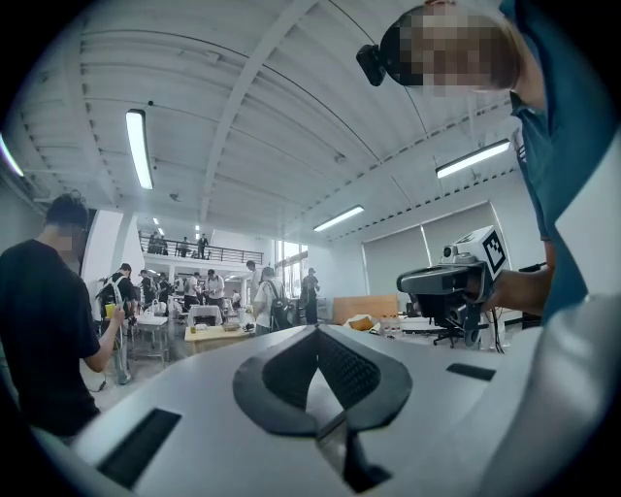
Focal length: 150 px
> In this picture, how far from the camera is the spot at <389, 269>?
I'd say 358.8 cm.
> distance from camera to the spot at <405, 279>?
Its depth is about 18.4 cm.
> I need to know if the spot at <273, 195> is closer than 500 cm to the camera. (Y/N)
Y
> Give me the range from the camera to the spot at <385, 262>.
It's about 367.3 cm away.
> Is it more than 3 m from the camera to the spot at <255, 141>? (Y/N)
N
